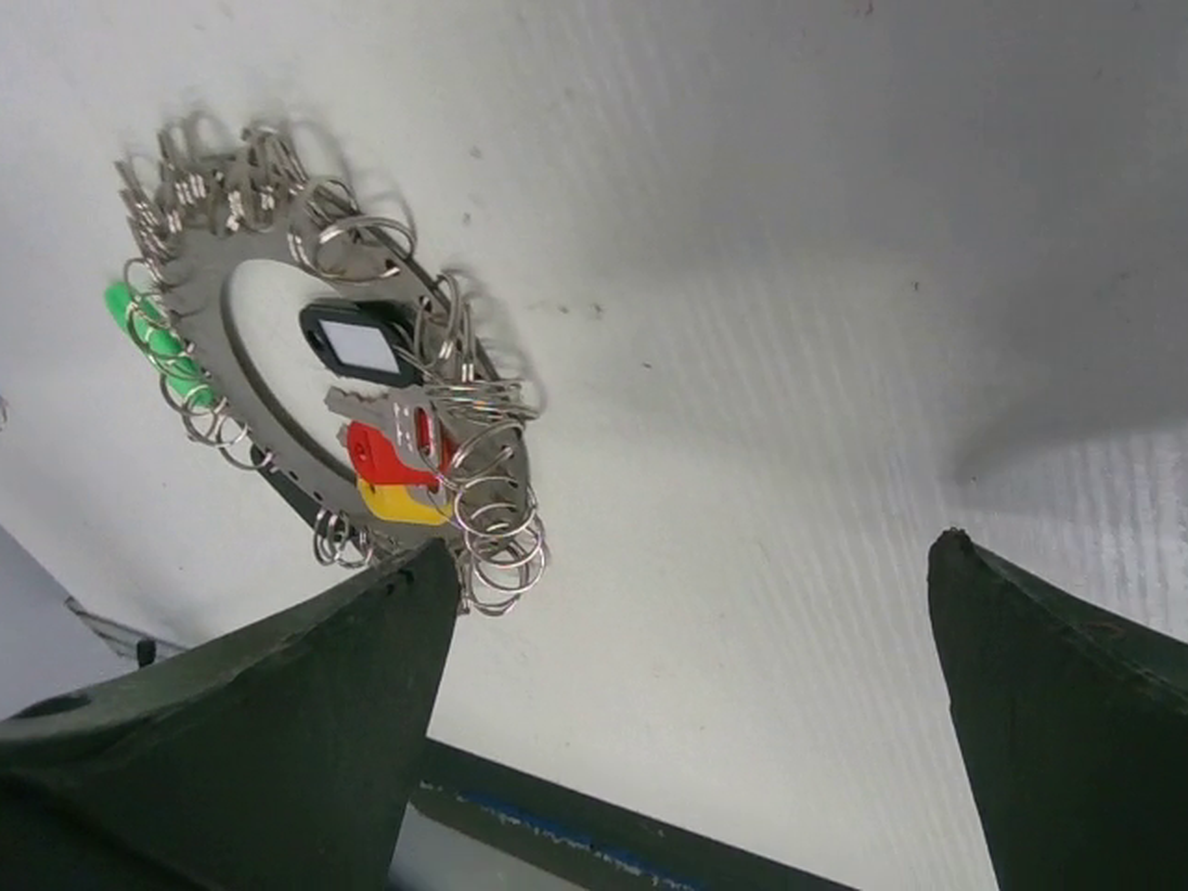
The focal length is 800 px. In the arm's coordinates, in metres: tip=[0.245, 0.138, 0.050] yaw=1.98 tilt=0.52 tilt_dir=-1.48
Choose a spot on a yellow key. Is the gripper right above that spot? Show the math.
Yellow key: at (392, 505)
Going straight down, the gripper lands at: (752, 463)
Error right in the image ≈ -0.121 m
Error up in the image ≈ -0.067 m
Image right, in the arm's axes = (cos(yaw), sin(yaw)) = (cos(1.98), sin(1.98)) = (-0.398, 0.917)
Image up, in the arm's axes = (-sin(yaw), cos(yaw)) = (-0.917, -0.398)
Move = error right · image right + error up · image up = -0.121 · (-0.398, 0.917) + (-0.067) · (-0.917, -0.398) = (0.110, -0.084) m
Target = tip + move = (0.245, 0.138) + (0.110, -0.084) = (0.355, 0.054) m
Distance to move = √(0.110² + (-0.084)²) = 0.138 m
Lined up (within 0.02 m)? 0.138 ≥ 0.02, so no
